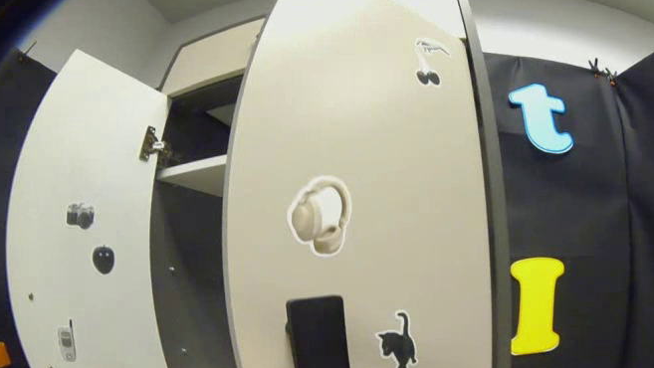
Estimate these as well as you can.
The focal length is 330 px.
Give me the direct distance from the spot at pixel <613, 51> to the spot at pixel <565, 223>. Answer in mm.
1008mm
Give me the direct distance from the spot at pixel <536, 83> to the spot at pixel <544, 134>. Answer in mm.
257mm
Give me the direct distance from the spot at pixel <233, 88> to the spot at pixel <565, 97>. Answer in mm.
1047mm
Tell me how far into the scene the spot at pixel <536, 83> sits, measured from the camera. Answer in mm.
911mm
farther from camera: the spot at pixel <233, 88> or the spot at pixel <565, 223>?
The spot at pixel <565, 223>
What's the distance from my viewpoint to the spot at pixel <613, 51>, in mm?
879mm
